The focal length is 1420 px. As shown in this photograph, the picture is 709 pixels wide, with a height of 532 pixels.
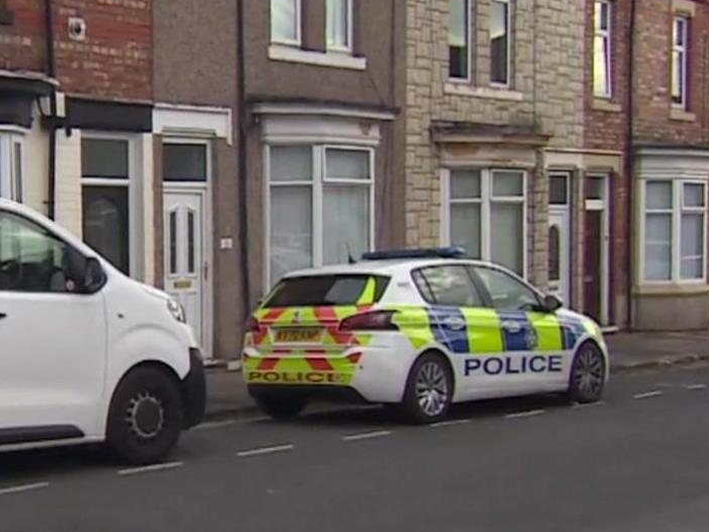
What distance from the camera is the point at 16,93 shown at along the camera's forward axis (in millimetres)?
14396

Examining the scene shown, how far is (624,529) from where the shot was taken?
26.7ft

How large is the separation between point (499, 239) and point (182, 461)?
42.0 ft

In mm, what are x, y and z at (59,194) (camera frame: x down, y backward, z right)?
(-788, -15234, -3213)

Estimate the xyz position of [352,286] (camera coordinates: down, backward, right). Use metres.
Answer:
(0.19, -13.05, -0.02)

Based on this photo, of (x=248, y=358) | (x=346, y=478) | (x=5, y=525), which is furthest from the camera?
(x=248, y=358)

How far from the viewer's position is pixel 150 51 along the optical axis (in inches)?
646

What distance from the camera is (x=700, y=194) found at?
27632 millimetres

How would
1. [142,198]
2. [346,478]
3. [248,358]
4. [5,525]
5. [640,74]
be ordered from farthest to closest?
[640,74] → [142,198] → [248,358] → [346,478] → [5,525]

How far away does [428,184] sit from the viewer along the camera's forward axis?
20892mm

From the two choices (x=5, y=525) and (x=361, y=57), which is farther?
(x=361, y=57)

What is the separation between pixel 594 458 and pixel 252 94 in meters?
8.36

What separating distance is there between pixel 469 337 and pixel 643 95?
45.5 feet

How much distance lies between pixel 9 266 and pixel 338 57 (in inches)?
406

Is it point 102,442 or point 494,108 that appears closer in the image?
point 102,442

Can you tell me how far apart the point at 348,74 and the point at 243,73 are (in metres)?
2.19

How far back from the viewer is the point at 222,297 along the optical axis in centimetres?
1733

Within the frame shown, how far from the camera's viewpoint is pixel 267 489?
30.3 ft

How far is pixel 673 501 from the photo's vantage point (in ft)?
29.7

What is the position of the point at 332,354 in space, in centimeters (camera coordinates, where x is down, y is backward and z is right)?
(79, -1278, -20)

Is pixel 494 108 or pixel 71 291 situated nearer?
pixel 71 291

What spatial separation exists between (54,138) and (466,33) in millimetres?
8621

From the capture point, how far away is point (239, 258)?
17.5m
